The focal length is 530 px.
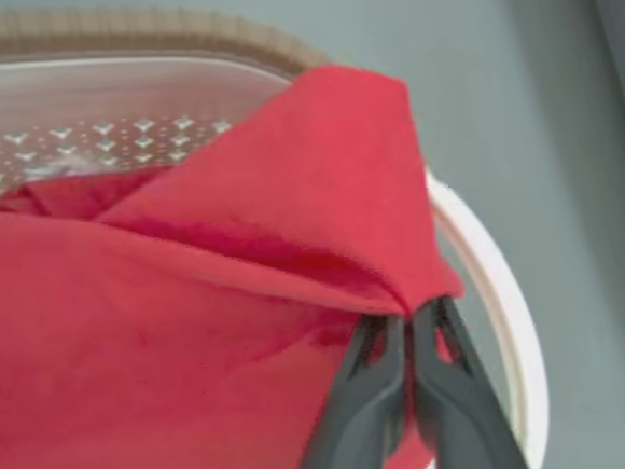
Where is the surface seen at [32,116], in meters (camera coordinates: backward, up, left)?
(-0.162, 0.033, 0.078)

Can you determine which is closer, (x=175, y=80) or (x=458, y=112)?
(x=175, y=80)

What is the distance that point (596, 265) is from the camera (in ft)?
1.268

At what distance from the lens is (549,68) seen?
40.8 centimetres

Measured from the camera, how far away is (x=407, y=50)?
367 millimetres

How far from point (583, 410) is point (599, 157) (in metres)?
0.205

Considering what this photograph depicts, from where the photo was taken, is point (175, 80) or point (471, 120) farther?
point (471, 120)

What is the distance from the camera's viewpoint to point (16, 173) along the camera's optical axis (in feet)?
0.626

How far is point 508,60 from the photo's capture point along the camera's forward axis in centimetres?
39.8

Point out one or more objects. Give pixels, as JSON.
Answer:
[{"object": "clothing", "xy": [31, 360]}]

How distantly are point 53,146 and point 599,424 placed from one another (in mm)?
384

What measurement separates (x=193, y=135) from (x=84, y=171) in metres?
0.043

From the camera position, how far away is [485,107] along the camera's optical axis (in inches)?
15.04

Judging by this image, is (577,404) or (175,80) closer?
(175,80)

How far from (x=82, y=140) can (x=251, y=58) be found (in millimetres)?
66

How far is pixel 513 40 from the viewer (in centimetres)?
40.2

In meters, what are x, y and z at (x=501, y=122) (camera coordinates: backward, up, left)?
(-0.385, 0.086, -0.144)

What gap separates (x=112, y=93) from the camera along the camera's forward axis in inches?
6.32
